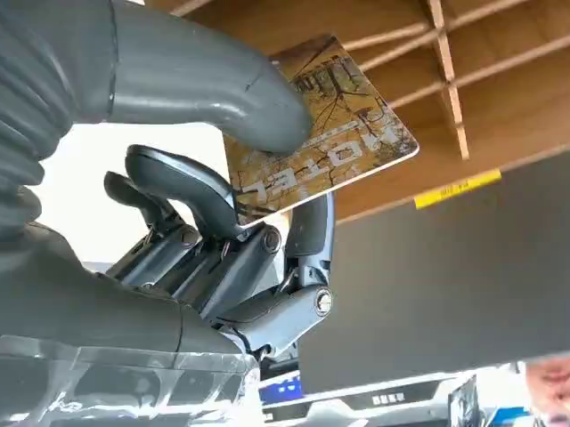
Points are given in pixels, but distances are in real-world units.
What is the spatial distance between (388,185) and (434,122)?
49 mm

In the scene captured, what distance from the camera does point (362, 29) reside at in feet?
0.51

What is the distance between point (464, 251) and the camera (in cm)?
30.3

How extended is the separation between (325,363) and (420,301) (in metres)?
0.10

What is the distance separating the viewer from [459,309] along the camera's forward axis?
28.8cm

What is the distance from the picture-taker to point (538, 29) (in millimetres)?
168

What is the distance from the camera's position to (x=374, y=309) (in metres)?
0.33

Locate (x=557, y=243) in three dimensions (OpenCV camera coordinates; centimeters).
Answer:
(19.6, 2.2, 26.5)

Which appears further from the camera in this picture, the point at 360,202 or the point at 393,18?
the point at 360,202

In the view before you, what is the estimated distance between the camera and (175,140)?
336 millimetres

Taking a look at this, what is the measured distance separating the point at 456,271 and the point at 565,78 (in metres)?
0.15

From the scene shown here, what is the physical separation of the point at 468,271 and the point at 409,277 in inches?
1.87

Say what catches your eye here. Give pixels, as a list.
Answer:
- brown printed card [325, 132]

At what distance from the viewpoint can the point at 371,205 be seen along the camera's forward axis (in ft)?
0.78

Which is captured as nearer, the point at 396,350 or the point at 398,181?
the point at 398,181

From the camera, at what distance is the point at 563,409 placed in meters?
0.64

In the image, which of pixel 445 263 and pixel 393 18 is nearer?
pixel 393 18

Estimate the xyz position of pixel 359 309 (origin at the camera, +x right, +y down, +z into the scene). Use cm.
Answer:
(6.6, 8.5, 33.8)
